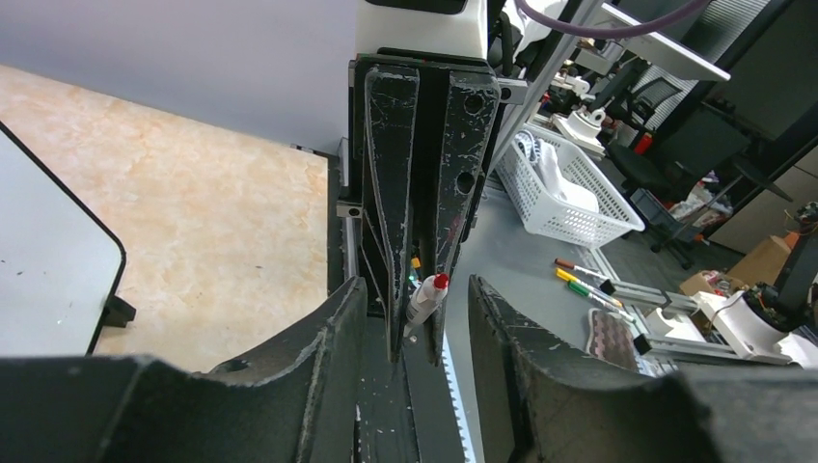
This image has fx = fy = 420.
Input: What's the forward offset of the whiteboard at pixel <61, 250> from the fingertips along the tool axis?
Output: 0.118m
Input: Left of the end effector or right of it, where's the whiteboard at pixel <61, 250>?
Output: left
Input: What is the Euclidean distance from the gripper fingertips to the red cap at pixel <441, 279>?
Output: 0.021m
